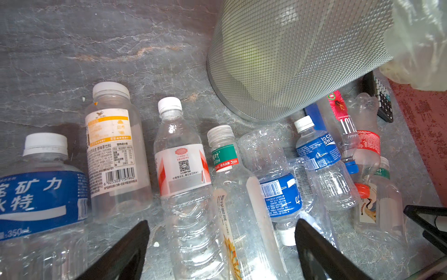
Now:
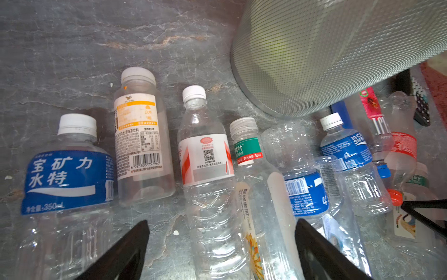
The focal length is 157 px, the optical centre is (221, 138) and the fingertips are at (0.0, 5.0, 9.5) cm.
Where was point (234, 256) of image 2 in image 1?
[212, 262]
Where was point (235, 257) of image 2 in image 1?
[212, 264]
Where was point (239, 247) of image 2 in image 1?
[217, 253]
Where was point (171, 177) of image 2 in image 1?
[147, 189]
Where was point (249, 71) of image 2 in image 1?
[225, 80]
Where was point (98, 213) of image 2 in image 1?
[70, 234]
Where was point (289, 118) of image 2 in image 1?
[265, 123]
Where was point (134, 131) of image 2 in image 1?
[106, 147]
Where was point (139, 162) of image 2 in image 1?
[112, 178]
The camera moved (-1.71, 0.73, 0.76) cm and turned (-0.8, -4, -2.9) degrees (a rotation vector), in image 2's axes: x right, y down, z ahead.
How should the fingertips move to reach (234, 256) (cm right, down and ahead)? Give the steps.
Same point in image 1: (212, 262)
Lens distortion: small
With the camera's turn undone = (212, 262) rotated by (0.8, 4, 2.9) degrees = (217, 258)
Parallax in x = 217 - 234 = -17 px
Pixels from centre = 217 - 221 = -4 px
Depth = (focal length * move right - pixels from centre * move ahead) / parallax = (157 * (-1.71) - (-4) * 0.76) / (-17) = (-268.47 - (-3.04)) / (-17) = -265.43 / (-17) = 15.6 cm
Right of the camera ≈ 1.3 cm
Down from the camera ≈ 11.0 cm
From the fingertips = (right, down, depth) - fingertips = (1.3, 11.0, 15.6) - (0.0, 5.0, 9.5) = (1.3, 6.0, 6.1) cm
Between the fingers? no
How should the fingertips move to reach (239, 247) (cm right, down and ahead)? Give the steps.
Same point in image 1: (217, 253)
Lens distortion: small
With the camera's turn undone = (217, 253) rotated by (0.8, 4, 2.9) degrees = (222, 250)
Parallax in x = 222 - 239 = -17 px
Pixels from centre = 222 - 221 = 1 px
Depth = (focal length * move right - pixels from centre * move ahead) / parallax = (157 * (-1.71) - 1 * 0.76) / (-17) = (-268.47 - 0.76) / (-17) = -269.23 / (-17) = 15.8 cm
Right of the camera ≈ 1.8 cm
Down from the camera ≈ 10.3 cm
From the fingertips = (right, down, depth) - fingertips = (1.8, 10.3, 15.8) - (0.0, 5.0, 9.5) = (1.8, 5.3, 6.3) cm
Between the fingers? no
